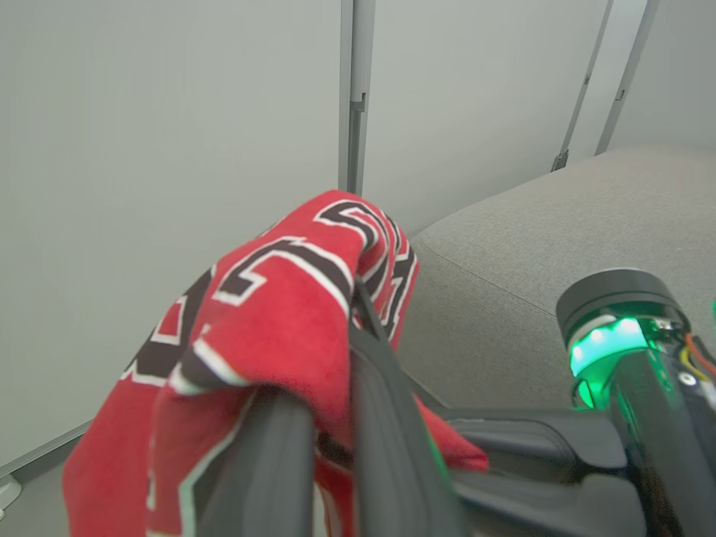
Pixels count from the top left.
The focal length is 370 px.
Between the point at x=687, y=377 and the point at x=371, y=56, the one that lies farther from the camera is the point at x=371, y=56.
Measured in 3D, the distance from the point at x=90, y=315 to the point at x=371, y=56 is 61.8 centimeters.
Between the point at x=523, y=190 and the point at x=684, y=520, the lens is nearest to the point at x=684, y=520.
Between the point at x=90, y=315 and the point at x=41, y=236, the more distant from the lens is the point at x=90, y=315.
